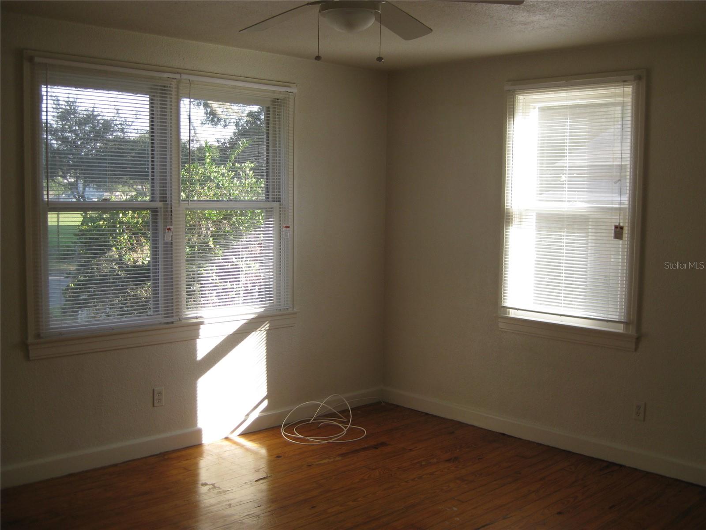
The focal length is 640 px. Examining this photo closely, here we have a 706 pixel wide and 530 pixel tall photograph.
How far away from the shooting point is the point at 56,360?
3477mm

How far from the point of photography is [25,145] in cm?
330

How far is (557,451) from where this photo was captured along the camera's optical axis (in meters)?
4.00

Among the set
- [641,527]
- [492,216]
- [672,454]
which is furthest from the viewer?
[492,216]

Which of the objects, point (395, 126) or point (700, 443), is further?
point (395, 126)

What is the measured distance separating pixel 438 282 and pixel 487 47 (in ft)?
5.39

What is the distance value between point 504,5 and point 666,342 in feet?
6.82

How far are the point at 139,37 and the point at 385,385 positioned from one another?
3023 millimetres

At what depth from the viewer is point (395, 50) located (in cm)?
396

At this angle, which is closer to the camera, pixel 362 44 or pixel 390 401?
pixel 362 44

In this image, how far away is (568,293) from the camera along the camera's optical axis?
398cm

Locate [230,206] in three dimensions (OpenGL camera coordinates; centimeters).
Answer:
(-78, 37, -404)

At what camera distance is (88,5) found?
3.10m

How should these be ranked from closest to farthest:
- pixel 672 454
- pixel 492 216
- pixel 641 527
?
pixel 641 527
pixel 672 454
pixel 492 216

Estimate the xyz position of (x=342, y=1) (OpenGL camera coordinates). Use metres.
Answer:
(-0.04, 1.05, -2.55)

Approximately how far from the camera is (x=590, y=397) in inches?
154

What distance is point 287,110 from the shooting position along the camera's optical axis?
14.0 feet

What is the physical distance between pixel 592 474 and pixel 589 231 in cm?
142

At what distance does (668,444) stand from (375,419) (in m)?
1.88

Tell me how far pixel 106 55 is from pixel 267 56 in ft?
3.41

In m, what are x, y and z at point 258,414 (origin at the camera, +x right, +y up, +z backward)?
(-0.64, -1.01, -4.31)

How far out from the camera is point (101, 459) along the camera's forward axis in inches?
143

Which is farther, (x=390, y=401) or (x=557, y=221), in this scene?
(x=390, y=401)
